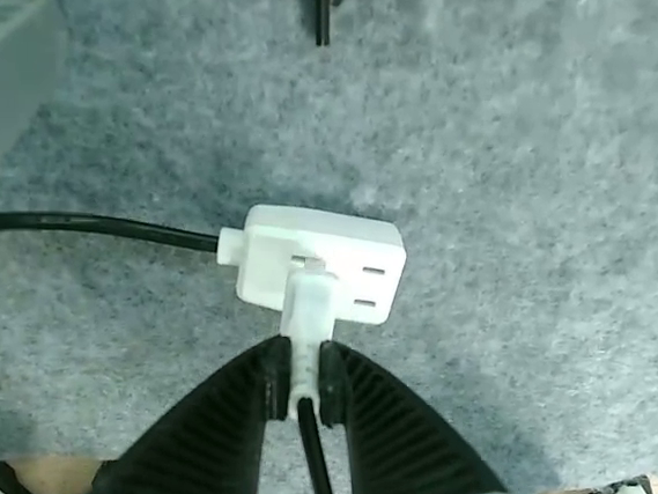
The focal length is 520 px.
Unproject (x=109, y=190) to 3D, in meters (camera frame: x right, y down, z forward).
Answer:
(-0.067, -0.017, 0.163)

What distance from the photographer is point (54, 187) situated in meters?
0.16

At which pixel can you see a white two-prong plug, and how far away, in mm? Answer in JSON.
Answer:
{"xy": [308, 309], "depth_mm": 130}

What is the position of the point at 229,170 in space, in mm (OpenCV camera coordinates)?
(-30, -23, 160)

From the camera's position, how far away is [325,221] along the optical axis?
15.4 centimetres

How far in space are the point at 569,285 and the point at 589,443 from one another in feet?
0.28

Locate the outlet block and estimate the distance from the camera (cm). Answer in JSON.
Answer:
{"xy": [368, 249], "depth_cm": 15.0}

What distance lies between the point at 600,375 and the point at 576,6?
13.7 cm

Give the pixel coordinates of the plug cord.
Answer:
(316, 466)

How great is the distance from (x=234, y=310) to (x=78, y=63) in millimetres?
89

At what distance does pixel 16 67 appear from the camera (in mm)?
90

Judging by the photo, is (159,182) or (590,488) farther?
(590,488)

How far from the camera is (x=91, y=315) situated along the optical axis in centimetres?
18.3

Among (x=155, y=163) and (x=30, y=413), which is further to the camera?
(x=30, y=413)

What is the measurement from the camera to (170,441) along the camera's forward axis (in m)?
0.09

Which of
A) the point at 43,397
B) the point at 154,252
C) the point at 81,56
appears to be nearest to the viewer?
the point at 81,56

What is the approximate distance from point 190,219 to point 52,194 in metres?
0.04

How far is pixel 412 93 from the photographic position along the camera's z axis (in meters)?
0.15

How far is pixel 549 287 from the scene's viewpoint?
0.600 ft

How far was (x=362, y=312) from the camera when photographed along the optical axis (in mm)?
162
